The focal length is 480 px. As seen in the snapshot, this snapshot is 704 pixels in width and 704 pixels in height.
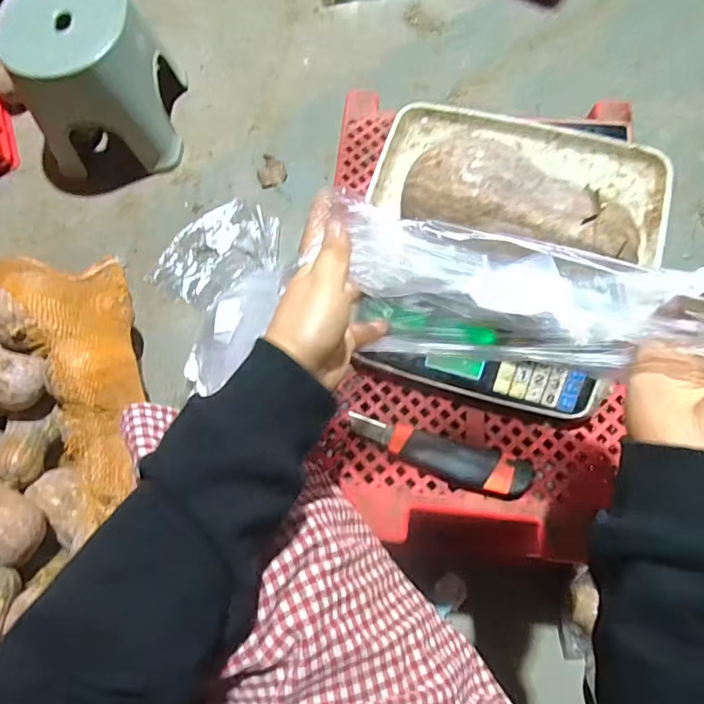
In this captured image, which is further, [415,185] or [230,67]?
[230,67]

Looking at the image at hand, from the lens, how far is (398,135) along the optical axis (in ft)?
1.647

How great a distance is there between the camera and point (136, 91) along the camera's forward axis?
2.697ft

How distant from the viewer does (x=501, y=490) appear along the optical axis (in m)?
0.463

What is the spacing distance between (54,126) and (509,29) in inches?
35.02

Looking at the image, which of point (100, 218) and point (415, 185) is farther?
point (100, 218)

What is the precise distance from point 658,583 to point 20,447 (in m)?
0.794

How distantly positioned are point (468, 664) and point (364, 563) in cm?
13.8

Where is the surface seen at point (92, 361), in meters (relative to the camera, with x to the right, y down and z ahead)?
(-0.376, 0.014, 0.692)

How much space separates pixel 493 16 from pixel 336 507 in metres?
1.045

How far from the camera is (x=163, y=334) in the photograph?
2.842 feet

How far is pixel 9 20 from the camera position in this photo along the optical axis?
73.6 cm

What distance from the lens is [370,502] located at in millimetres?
478

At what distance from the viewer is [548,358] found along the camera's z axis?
1.189 feet

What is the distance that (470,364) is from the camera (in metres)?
0.489

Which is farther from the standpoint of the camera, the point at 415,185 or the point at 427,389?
the point at 427,389

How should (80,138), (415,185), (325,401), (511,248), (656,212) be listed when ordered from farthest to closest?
(80,138)
(656,212)
(415,185)
(511,248)
(325,401)

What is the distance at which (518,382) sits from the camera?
48.0 centimetres

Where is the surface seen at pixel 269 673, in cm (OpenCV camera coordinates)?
(-5.7, 22.3, 33.0)

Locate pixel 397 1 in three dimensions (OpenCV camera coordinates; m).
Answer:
(0.095, -0.730, 0.994)

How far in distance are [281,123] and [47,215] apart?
18.64 inches

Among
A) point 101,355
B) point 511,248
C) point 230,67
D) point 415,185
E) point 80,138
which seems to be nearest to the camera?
point 511,248

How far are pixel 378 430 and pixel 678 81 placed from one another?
38.03 inches
